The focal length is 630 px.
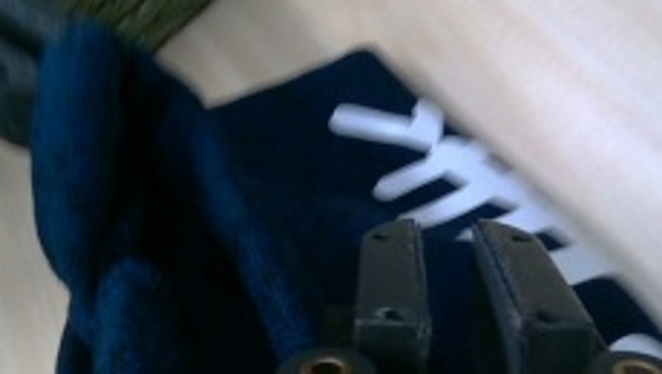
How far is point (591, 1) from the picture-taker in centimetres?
23.2

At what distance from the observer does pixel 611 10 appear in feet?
0.743

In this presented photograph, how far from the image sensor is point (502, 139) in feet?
0.733

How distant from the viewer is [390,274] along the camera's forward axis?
3.21 inches

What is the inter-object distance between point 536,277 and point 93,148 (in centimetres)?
9.5

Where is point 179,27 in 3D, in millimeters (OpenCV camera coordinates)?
(-74, -79, 323)

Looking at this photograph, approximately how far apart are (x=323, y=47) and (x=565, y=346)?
0.229m

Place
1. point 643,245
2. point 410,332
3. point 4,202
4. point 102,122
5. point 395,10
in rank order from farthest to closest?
point 4,202 > point 395,10 > point 643,245 > point 102,122 > point 410,332

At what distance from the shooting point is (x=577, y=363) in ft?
0.219

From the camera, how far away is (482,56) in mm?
242

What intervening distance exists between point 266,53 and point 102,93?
164mm

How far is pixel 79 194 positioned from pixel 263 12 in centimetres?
19.5

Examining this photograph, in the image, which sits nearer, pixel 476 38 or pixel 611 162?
pixel 611 162

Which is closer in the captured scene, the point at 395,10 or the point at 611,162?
the point at 611,162

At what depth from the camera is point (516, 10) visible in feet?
0.802

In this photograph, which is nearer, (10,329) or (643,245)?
(643,245)

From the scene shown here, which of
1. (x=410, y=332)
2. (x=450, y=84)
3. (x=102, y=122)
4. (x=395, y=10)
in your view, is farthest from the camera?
(x=395, y=10)

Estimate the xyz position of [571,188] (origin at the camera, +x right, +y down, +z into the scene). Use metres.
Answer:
(0.081, 0.000, 0.205)

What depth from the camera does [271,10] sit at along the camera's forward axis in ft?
0.999

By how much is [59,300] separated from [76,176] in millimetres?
174

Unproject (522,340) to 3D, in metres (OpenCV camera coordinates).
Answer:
(0.021, 0.017, 0.067)

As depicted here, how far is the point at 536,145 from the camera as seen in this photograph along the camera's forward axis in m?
0.217

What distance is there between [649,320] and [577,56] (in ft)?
0.337
